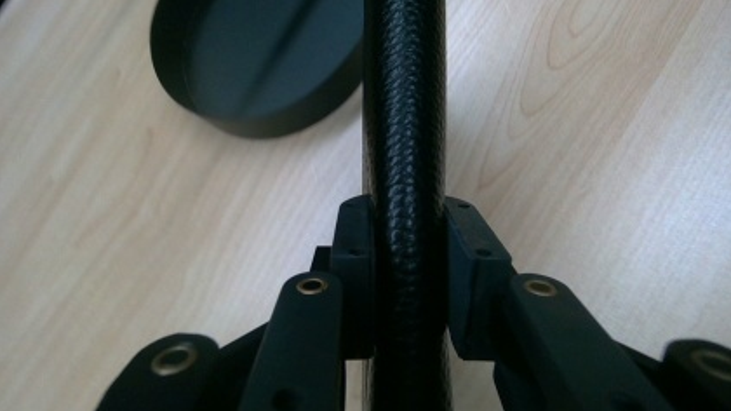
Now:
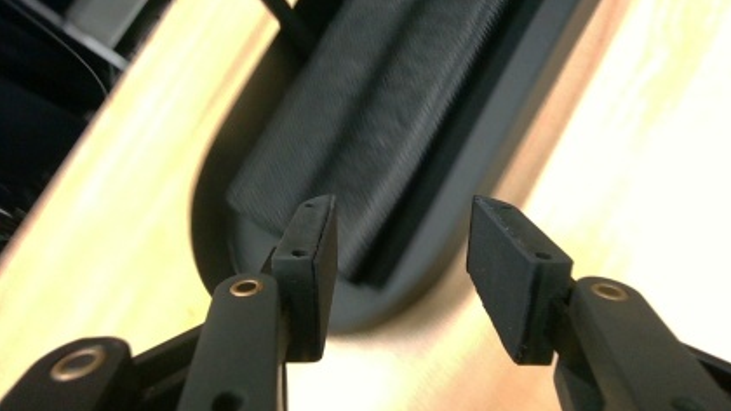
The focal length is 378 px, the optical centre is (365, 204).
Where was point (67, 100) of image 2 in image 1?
out of view
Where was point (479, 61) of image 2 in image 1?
out of view
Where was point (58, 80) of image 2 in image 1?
out of view
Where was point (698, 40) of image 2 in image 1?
out of view
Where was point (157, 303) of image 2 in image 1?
[116, 129]
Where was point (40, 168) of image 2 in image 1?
out of view
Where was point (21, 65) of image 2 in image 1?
out of view
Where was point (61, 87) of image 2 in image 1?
out of view
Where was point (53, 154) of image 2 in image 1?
out of view
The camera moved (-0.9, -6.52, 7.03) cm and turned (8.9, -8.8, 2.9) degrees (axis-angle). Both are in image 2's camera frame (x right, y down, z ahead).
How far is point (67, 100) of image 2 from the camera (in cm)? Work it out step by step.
Match in image 1: out of view, so can't triangulate
Depth ~ 135.3 cm
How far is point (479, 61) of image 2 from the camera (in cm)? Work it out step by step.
Match in image 1: out of view, so can't triangulate
Depth ~ 17.8 cm
